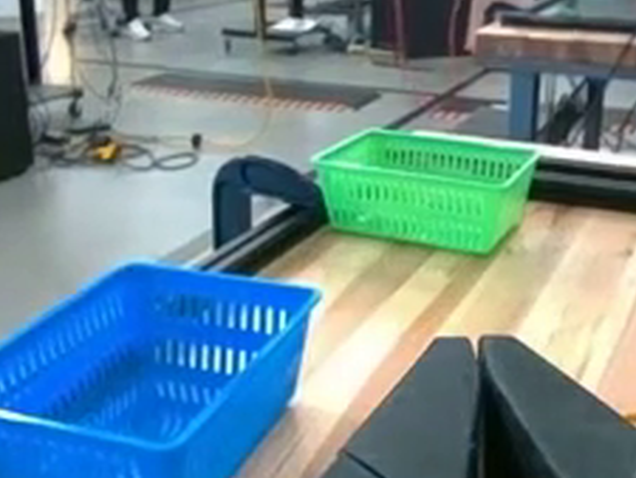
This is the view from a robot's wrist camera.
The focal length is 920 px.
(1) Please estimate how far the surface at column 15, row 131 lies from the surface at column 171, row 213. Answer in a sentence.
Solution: The real-world distance between the surface at column 15, row 131 and the surface at column 171, row 213 is approximately 81.7 cm.
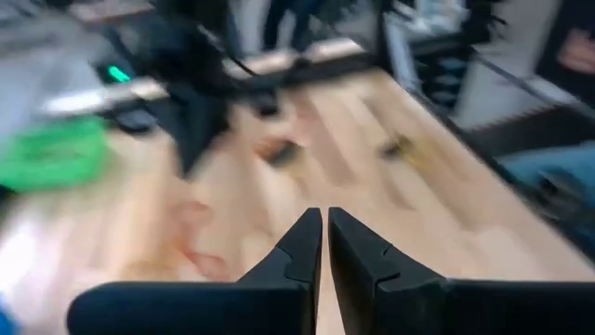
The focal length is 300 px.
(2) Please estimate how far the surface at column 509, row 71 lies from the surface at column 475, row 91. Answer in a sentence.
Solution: The real-world distance between the surface at column 509, row 71 and the surface at column 475, row 91 is approximately 39.3 cm.
